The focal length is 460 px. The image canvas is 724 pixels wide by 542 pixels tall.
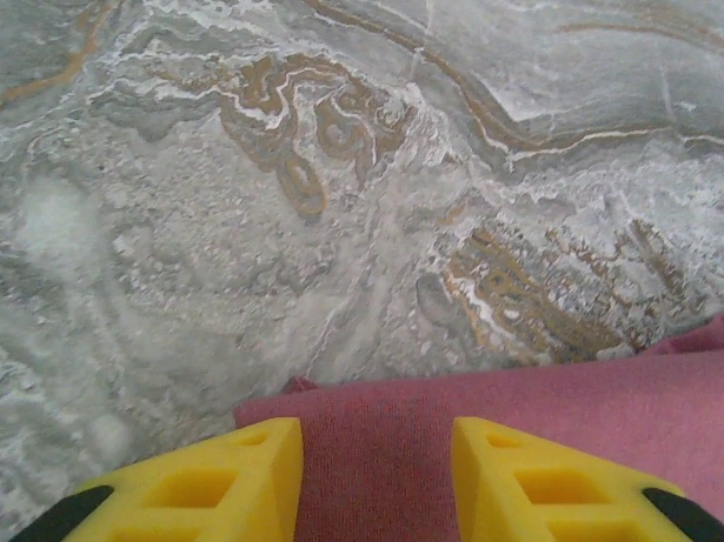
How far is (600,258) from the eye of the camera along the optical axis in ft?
0.494

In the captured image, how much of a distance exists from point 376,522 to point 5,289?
95 mm

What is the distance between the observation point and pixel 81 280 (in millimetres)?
101

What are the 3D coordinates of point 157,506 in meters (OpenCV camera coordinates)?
(-0.028, 0.032, 0.063)

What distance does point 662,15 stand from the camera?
7.52 inches

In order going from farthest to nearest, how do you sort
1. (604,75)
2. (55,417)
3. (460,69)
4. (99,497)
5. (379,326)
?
(604,75)
(460,69)
(379,326)
(55,417)
(99,497)

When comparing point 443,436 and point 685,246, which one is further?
point 685,246

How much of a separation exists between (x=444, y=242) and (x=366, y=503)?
0.071 m

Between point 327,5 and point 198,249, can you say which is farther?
point 327,5

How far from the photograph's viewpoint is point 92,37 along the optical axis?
11.3cm

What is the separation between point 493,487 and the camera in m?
0.063

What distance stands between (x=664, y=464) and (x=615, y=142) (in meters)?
0.108

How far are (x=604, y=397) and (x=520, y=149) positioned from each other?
8.0 cm

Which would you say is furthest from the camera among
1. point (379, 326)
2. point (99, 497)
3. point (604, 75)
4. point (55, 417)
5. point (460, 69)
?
point (604, 75)

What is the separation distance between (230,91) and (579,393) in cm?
12.2

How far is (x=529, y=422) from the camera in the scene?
11.5cm

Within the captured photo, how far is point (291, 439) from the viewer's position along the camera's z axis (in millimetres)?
84

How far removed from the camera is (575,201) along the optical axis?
0.499ft

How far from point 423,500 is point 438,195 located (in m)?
0.081

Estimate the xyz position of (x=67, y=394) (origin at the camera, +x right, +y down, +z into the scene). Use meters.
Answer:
(-0.061, 0.026, 0.096)

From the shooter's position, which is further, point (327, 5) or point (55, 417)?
point (327, 5)

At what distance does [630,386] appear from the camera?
0.409 feet

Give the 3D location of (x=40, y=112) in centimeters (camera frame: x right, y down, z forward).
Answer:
(-7.3, -3.6, 10.6)
